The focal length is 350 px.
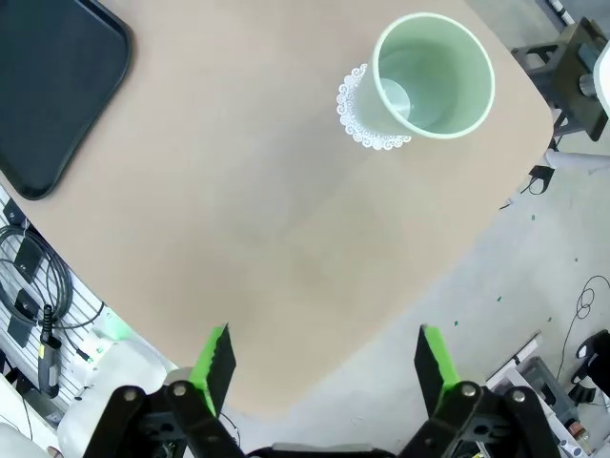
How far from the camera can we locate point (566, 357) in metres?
1.615

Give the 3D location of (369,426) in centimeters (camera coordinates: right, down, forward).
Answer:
(34.2, 103.4, 165.1)

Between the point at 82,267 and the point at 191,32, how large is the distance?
0.325m

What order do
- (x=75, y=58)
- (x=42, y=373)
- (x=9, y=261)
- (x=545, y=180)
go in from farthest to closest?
(x=545, y=180) → (x=42, y=373) → (x=9, y=261) → (x=75, y=58)

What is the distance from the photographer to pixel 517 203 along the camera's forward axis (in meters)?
1.377

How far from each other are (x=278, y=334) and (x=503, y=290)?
1470 mm

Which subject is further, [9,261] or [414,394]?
[414,394]

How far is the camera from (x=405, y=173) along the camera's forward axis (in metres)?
0.370

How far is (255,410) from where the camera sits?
1.462ft

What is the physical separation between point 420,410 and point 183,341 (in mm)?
1666

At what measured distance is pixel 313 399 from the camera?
158.7 centimetres

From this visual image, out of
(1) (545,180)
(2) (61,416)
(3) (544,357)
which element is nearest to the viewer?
(2) (61,416)

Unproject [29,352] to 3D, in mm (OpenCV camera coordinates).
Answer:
(-645, 270, 577)

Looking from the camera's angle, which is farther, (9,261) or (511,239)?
(511,239)

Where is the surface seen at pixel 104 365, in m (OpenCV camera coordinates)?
(-0.353, 0.226, 0.498)

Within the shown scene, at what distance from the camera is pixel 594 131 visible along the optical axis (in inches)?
31.91

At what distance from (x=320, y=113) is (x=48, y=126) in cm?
35.4

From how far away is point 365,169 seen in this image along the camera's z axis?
1.210 ft

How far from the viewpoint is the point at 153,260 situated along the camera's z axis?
0.389 meters

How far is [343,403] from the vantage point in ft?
5.252

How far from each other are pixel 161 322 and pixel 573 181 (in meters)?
1.852

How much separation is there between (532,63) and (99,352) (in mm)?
1831

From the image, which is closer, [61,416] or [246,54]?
[246,54]
